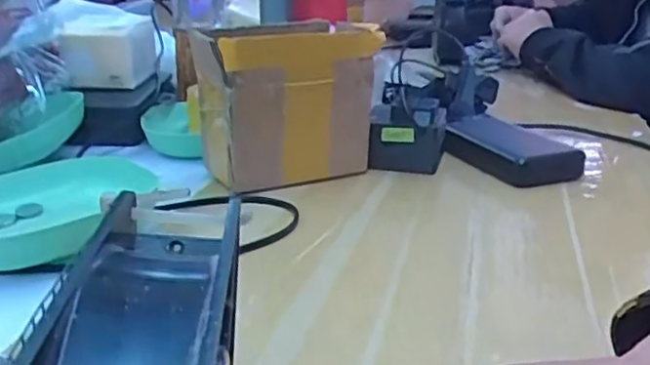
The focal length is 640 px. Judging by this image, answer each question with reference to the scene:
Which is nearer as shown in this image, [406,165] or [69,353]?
[69,353]

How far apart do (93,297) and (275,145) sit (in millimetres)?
376

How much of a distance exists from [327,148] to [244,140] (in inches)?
2.98

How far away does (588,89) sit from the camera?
0.823 m

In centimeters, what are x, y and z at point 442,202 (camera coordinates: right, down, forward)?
(9.6, 1.6, 52.4)

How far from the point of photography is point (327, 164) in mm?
546

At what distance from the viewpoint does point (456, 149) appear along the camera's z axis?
0.610 meters

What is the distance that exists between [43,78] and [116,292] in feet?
1.729

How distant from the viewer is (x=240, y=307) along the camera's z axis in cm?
35.9

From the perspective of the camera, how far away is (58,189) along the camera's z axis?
0.490 meters

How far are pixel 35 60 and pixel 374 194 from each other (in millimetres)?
345

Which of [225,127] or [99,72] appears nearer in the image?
[225,127]

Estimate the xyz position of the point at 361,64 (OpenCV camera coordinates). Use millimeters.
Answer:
(30, -96, 522)

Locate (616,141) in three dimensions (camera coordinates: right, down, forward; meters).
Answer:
(0.291, -0.040, 0.642)

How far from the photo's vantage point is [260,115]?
504 millimetres

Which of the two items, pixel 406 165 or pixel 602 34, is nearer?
pixel 406 165

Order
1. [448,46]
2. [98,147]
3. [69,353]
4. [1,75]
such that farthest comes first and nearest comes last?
[448,46]
[98,147]
[1,75]
[69,353]

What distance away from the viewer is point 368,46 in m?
0.519

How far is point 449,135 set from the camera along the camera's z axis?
0.617 m

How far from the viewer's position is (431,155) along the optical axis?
0.574 metres

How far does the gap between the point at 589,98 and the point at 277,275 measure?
58.1 centimetres

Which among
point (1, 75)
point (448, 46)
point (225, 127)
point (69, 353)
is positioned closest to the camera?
point (69, 353)

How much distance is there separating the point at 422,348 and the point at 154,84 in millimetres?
474
